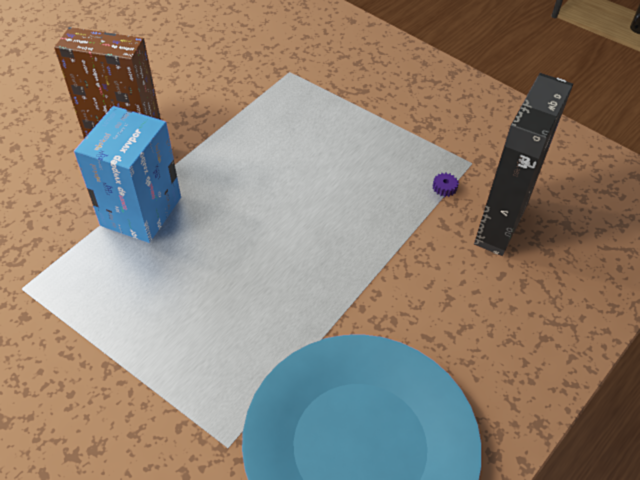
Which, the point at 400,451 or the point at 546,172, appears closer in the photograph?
the point at 400,451

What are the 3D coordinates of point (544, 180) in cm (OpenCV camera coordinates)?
(27.6, -7.3, 87.0)

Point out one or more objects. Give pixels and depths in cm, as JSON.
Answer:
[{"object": "box", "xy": [522, 161], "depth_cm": 68.5}]

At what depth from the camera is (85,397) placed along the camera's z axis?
67.9 cm

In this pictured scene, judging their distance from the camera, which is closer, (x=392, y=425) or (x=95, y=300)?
(x=392, y=425)

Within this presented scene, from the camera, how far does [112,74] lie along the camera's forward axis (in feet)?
2.50

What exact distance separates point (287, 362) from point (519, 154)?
30.1cm

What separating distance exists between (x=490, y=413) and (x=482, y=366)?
50 mm

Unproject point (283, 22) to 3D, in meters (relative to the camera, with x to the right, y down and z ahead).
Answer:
(-0.055, -0.327, 1.062)

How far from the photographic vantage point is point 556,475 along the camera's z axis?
1.42m

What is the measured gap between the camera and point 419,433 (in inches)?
25.93

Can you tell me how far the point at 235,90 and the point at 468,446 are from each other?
56.6cm

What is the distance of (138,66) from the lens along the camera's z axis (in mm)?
761

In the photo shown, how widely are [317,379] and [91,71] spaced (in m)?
0.41

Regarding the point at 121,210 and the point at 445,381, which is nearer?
the point at 445,381

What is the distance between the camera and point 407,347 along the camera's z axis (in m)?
0.70

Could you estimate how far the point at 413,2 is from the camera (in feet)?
7.99

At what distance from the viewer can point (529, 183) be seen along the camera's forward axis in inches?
27.55
